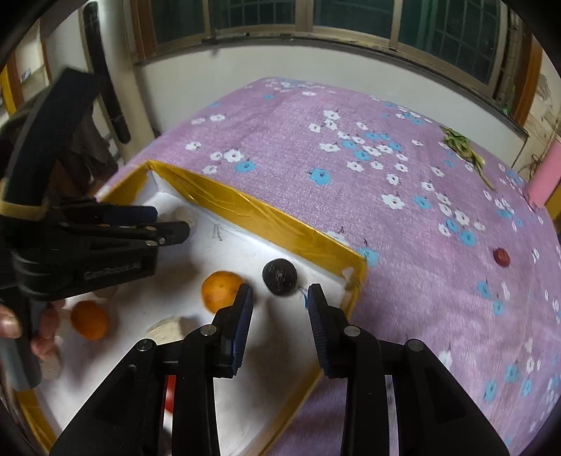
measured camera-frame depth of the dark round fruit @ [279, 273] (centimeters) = 14.1
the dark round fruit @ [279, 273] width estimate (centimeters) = 2.2
